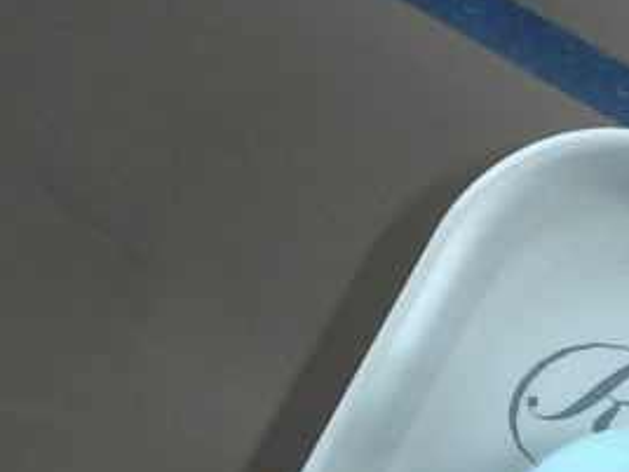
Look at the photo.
Calculate the distance from pixel [339, 153] to pixel [231, 69]. I need it in mm. Format: JSON
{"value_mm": 24}

Could you work out the distance between pixel [381, 297] and pixel [31, 95] in mm? Format: JSON
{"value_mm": 69}

At what distance from the camera does pixel [339, 153] appear in mm? Format: JSON
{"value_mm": 192}

i need the depth for pixel [179, 88]
I need it in mm. Format: JSON
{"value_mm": 189}

Measure pixel [505, 29] to pixel [179, 88], straight line. I need it in mm. Format: JSON
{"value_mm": 58}

